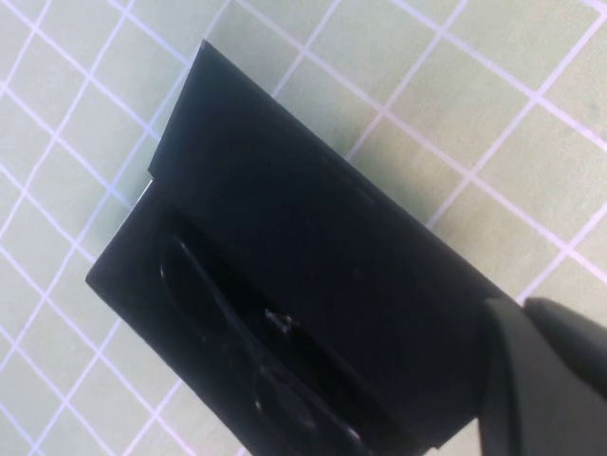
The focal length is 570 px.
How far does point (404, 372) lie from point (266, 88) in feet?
0.495

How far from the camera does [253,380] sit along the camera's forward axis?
0.253m

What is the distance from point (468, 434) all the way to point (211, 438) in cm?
13.0

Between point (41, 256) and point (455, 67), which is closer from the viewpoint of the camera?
point (455, 67)

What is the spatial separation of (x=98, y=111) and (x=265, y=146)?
132mm

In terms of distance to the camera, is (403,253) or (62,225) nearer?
(403,253)

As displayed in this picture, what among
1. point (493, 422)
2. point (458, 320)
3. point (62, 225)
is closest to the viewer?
point (493, 422)

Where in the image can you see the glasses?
[237, 332]

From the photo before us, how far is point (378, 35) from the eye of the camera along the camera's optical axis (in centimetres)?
26.6

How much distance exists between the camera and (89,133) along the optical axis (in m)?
0.317

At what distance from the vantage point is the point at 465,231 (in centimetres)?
25.5

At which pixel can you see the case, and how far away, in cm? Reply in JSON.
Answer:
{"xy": [312, 256], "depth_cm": 22.9}

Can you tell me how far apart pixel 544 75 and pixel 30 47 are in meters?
0.271

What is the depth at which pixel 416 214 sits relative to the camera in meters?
0.259

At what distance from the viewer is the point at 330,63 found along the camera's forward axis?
274 millimetres

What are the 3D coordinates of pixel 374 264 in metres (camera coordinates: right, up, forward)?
(0.027, -0.009, 0.216)

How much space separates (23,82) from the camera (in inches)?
13.03

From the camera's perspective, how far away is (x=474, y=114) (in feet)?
0.837

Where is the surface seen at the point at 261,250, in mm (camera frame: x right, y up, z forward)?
(-17, -4, 242)
